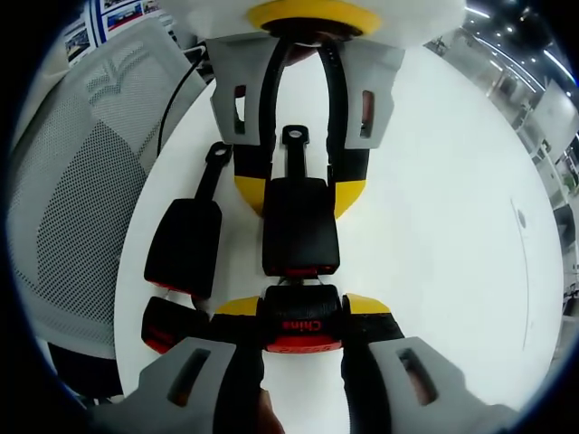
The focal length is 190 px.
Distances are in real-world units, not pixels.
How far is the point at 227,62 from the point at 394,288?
0.603 feet

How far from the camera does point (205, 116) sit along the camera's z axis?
0.220m

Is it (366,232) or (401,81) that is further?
(401,81)

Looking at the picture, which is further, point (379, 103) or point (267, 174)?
point (267, 174)

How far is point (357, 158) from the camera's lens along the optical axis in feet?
0.347

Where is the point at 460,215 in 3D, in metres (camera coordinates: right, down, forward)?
(0.195, -0.003, 0.165)

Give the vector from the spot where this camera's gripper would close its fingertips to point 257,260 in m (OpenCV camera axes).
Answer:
(-0.032, -0.030, 0.015)

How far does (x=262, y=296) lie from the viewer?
0.424 ft

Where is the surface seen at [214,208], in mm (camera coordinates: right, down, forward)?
(-59, -7, 133)

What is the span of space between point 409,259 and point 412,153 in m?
0.137

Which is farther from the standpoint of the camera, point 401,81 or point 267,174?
point 401,81

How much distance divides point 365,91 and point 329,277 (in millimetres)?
124

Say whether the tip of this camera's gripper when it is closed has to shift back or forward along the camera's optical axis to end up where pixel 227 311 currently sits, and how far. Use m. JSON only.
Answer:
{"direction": "back", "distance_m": 0.039}

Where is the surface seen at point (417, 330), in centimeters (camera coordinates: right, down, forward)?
(10.3, 9.4, 11.6)

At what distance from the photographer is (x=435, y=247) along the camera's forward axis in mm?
149

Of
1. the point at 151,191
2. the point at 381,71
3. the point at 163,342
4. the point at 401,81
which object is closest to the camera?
the point at 381,71

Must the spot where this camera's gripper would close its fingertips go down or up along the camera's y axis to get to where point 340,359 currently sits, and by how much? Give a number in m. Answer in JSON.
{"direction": "down", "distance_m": 0.041}

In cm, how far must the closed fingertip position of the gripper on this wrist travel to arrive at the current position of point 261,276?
3.6

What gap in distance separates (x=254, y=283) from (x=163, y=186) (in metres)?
0.143

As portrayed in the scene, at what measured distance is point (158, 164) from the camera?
18.3 centimetres

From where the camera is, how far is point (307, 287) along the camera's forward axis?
0.116 metres

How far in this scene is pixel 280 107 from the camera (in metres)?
0.225

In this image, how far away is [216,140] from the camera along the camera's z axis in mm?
196

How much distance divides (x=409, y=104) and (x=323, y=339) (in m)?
0.359

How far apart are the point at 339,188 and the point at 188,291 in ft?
0.389

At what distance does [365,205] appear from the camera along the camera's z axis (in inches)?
6.51

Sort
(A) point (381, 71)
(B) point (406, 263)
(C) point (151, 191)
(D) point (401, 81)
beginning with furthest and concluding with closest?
(D) point (401, 81) → (C) point (151, 191) → (B) point (406, 263) → (A) point (381, 71)
